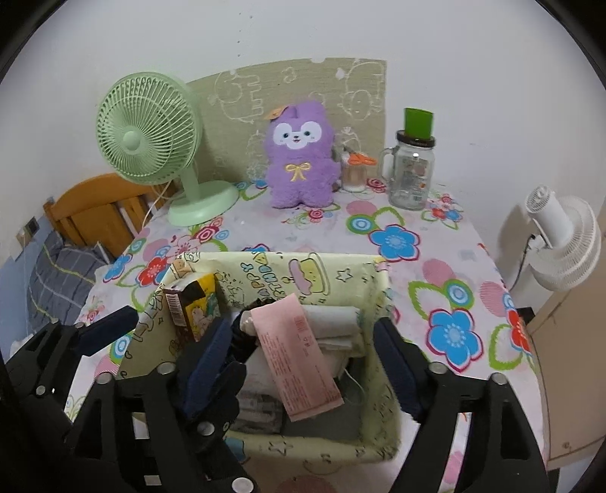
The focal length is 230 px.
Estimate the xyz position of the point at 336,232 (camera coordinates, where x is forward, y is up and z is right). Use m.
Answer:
(0.366, 0.043, 0.056)

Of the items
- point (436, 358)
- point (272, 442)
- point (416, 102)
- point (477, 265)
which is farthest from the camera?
point (416, 102)

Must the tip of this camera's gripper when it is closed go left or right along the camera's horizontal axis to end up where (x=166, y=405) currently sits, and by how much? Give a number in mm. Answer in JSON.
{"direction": "left", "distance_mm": 43}

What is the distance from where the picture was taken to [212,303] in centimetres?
20.7

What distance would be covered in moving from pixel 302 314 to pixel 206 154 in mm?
510

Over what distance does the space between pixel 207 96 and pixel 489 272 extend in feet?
2.118

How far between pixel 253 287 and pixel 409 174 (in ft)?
1.046

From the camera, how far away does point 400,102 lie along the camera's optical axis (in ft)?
1.231

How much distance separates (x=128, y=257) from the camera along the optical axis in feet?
1.245

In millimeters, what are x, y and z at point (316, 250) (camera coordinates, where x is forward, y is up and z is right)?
(342, 13, 22)

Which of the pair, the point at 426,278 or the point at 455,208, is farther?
the point at 455,208

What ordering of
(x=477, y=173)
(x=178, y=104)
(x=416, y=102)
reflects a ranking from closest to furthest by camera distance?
1. (x=178, y=104)
2. (x=416, y=102)
3. (x=477, y=173)

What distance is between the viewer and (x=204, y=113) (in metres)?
0.431

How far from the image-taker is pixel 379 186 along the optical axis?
1.545ft

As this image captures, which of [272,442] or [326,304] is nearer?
[272,442]

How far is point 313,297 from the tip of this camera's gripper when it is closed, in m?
0.086

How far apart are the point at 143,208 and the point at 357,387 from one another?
74.4cm

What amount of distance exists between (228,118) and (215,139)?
0.064 meters

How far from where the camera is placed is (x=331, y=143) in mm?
397

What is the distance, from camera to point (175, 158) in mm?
317

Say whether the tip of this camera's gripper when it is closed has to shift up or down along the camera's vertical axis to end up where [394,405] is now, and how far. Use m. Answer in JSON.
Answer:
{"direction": "down", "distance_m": 0.040}

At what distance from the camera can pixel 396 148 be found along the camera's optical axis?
35.0 cm

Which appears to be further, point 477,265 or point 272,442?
point 477,265

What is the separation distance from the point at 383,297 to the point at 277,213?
0.308 m

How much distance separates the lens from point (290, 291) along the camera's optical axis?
0.704ft

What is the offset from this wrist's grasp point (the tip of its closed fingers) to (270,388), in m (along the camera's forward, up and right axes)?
(0.016, -0.054, -0.023)

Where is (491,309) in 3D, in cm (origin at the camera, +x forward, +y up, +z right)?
(22.8, -6.6, 25.2)
